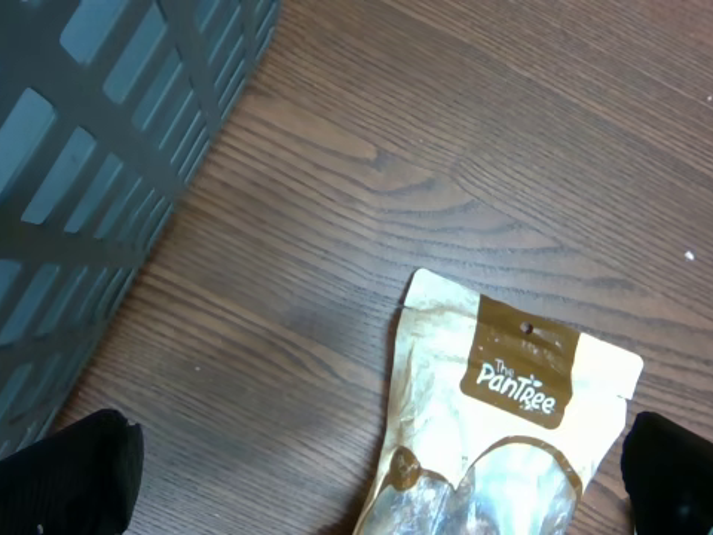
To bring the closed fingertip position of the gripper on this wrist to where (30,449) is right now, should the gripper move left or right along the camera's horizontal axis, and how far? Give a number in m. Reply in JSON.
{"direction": "left", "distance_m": 0.052}

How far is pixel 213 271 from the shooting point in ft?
0.931

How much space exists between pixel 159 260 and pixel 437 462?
7.60 inches

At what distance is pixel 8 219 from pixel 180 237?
16.4 centimetres

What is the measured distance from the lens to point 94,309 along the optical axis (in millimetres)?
225

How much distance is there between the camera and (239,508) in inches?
10.87

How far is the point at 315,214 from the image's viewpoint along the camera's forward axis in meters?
0.292

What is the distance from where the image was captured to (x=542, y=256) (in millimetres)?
305

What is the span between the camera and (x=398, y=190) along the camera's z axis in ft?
0.979

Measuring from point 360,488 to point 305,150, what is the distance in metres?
0.204

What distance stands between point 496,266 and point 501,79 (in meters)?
0.122

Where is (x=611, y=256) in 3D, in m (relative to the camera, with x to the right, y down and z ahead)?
(0.166, -0.007, 0.309)

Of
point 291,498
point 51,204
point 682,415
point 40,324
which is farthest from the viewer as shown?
point 682,415

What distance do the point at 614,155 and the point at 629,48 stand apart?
7.6 cm

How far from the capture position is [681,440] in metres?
0.076

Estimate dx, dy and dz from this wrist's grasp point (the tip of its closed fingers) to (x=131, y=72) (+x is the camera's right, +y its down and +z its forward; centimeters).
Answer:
(-6.5, -9.0, 4.3)

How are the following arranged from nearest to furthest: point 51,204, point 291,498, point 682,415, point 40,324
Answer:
point 51,204, point 40,324, point 291,498, point 682,415

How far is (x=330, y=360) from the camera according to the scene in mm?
287

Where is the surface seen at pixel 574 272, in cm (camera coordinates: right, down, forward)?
(14.0, 0.3, 30.6)

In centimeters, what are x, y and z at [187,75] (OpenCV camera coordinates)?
(-6.1, -7.0, 17.6)

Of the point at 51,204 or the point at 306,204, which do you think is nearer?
the point at 51,204

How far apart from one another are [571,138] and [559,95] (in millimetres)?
30

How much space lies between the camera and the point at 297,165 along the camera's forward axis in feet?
0.962

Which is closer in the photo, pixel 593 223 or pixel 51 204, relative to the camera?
pixel 51 204

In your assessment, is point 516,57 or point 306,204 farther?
point 516,57

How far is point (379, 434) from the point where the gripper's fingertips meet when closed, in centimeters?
20.3

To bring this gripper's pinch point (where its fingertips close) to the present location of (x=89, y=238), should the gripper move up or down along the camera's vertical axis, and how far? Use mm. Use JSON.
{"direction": "up", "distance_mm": 45}
